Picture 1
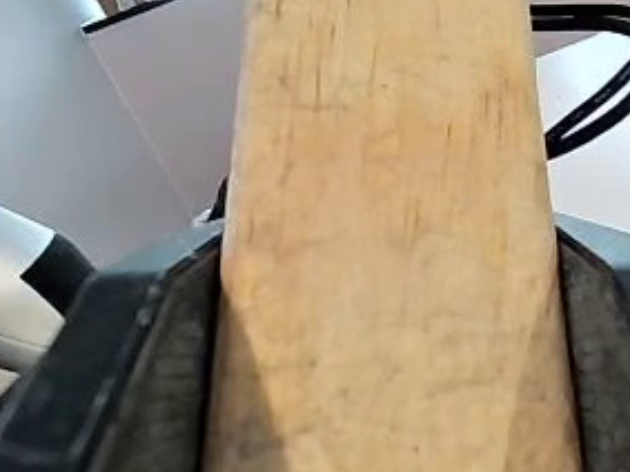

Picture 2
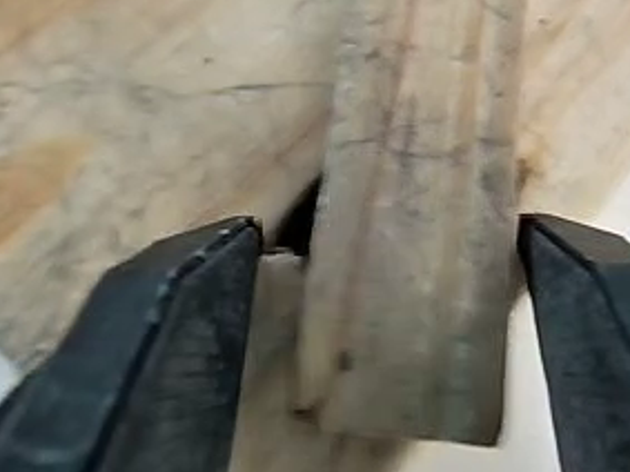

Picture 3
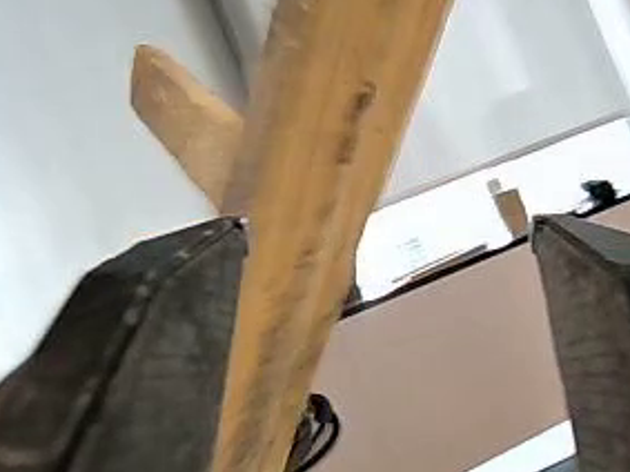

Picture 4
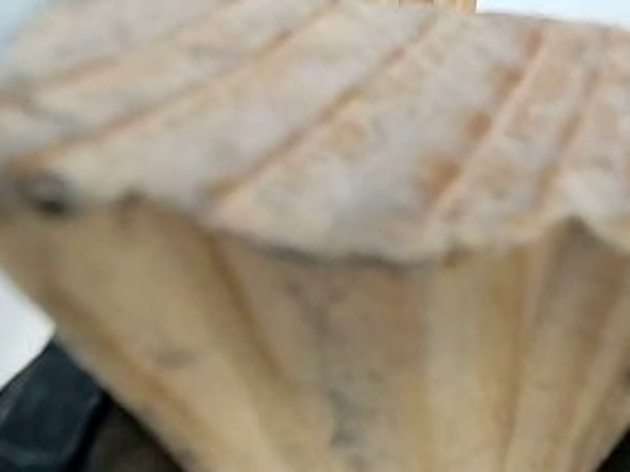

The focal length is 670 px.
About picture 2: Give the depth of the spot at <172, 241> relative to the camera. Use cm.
About 8.5 cm from the camera.

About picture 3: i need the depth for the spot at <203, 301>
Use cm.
Approximately 8.5 cm.

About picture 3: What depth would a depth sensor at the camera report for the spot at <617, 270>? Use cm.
About 7.0 cm from the camera.

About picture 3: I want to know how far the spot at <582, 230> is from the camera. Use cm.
Roughly 8.6 cm from the viewpoint.

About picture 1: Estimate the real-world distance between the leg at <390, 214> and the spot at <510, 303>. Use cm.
Looks like 1.9 cm.

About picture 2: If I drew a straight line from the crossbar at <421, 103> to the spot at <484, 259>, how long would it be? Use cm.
2.6 cm

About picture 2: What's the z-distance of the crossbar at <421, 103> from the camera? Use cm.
Somewhere near 10.2 cm.

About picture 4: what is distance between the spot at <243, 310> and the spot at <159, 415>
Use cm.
1.8 cm or so.

